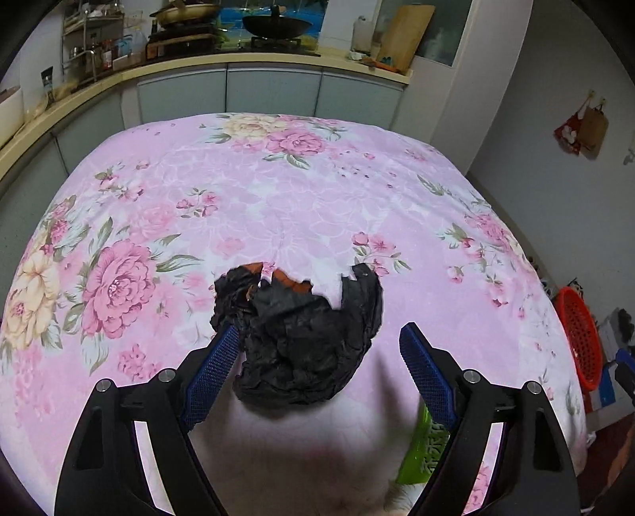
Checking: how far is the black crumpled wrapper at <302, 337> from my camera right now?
9.5 centimetres.

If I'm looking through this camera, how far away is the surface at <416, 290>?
18.7 centimetres.

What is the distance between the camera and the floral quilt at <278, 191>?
23.1 centimetres.

